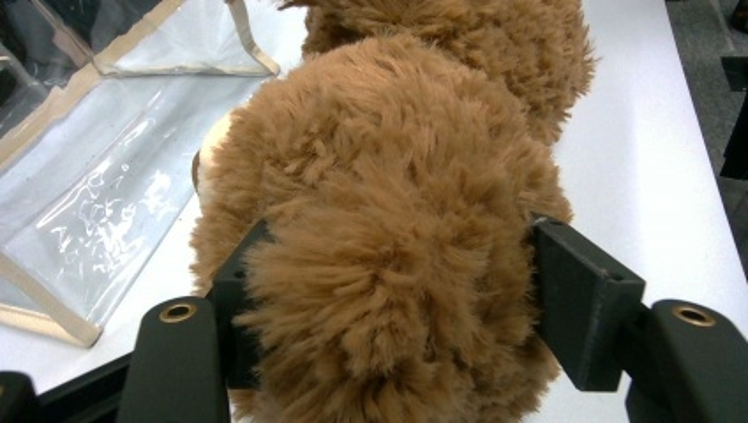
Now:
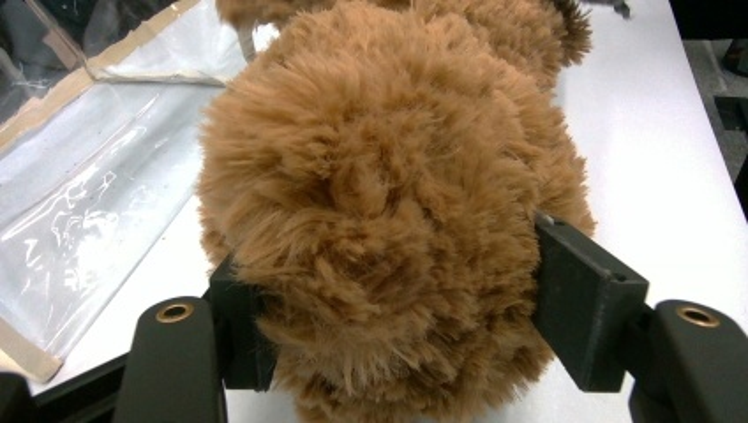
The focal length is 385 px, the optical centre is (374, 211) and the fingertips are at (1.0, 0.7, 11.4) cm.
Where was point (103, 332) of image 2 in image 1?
[134, 304]
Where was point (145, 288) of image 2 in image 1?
[167, 265]
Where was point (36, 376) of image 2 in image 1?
[80, 341]
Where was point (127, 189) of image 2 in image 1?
[142, 177]
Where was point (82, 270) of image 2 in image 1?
[109, 252]
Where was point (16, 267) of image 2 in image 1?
[52, 251]
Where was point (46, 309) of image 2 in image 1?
[83, 286]
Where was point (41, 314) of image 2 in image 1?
[79, 290]
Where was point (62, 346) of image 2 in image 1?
[100, 316]
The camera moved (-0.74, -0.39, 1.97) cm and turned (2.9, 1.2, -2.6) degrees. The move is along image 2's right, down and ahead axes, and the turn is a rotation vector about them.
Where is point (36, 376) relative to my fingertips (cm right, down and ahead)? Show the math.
Same point in image 1: (80, 341)
Lens distortion: small
With the camera's turn undone = (80, 341) rotated by (-2.9, -1.2, 2.6) degrees = (55, 351)
Parallax in y = 351 − 376 = -25 px
Pixels from centre = 351 − 211 = 140 px
Depth = (focal length × move down − pixels from centre × move ahead) / parallax = (385 × (-0.39) − 140 × 1.97) / (-25) = (-150.15 − 275.8) / (-25) = -425.95 / (-25) = 17.0 cm
Right of the camera ≈ -15.1 cm
Down from the camera ≈ 7.4 cm
From the fingertips = (right, down, depth) − fingertips = (-15.1, 7.4, 17.0) − (1.0, 0.7, 11.4) = (-16.1, 6.7, 5.6) cm
Between the fingers? no
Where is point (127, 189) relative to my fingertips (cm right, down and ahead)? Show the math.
Same point in image 1: (142, 177)
Lens distortion: small
With the camera's turn undone = (142, 177) rotated by (-2.9, -1.2, 2.6) degrees = (133, 185)
Parallax in x = 133 − 127 = 6 px, too small to triangulate
Estimated depth ≈ 26.3 cm
Right of the camera = (x − centre x) × depth / focal length = (127 − 374) × 26.3 / 385 = -16.9 cm
Down from the camera = (y − centre y) × depth / focal length = (189 − 211) × 26.3 / 385 = -1.5 cm
From the fingertips = (right, down, depth) − fingertips = (-16.9, -1.5, 26.3) − (1.0, 0.7, 11.4) = (-17.9, -2.2, 14.9) cm
Between the fingers? no
